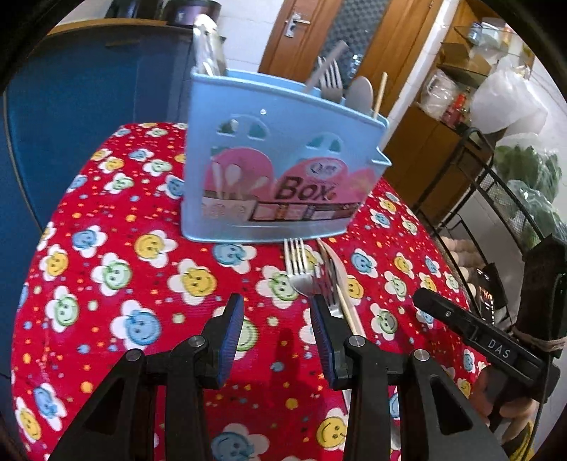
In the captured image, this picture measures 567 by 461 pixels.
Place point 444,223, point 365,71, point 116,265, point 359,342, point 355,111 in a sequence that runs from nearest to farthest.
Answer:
point 359,342 < point 355,111 < point 116,265 < point 444,223 < point 365,71

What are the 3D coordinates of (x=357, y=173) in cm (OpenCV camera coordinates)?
(7.1, -6.3, 18.2)

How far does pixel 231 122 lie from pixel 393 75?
147.5cm

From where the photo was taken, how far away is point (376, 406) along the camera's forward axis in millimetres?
45

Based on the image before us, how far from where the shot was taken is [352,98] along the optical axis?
0.13 metres

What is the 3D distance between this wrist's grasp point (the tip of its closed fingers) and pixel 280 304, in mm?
50

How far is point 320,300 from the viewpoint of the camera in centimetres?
11.3

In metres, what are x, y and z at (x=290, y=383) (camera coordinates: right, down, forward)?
(0.008, 0.102, 0.136)

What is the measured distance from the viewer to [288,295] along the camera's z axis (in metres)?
0.19

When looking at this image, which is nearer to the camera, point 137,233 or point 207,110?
point 207,110

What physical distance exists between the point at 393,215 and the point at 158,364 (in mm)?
385

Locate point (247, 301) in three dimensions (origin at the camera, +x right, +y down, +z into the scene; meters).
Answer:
(-0.025, 0.047, 0.171)

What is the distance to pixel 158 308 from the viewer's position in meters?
0.14

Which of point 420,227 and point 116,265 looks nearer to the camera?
point 116,265

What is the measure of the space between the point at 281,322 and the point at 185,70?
1119 mm

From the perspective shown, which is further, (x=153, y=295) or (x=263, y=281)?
(x=263, y=281)

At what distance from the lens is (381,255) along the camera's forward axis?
0.855 ft

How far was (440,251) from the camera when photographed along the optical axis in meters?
0.41

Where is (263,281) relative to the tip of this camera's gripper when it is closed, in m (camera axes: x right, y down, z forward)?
(-0.013, -0.002, 0.057)

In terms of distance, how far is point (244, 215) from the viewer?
18.2cm

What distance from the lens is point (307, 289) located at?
0.20m

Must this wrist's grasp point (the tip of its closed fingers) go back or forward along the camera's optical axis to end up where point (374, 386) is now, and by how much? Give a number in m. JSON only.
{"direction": "back", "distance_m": 0.078}

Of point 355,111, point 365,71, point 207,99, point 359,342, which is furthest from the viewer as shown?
point 365,71

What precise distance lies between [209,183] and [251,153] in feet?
0.12

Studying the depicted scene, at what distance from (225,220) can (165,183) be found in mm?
113

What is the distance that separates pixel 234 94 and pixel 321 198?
0.392 feet

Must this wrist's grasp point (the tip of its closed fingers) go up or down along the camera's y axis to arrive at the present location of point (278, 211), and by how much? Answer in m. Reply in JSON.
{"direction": "up", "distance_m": 0.062}
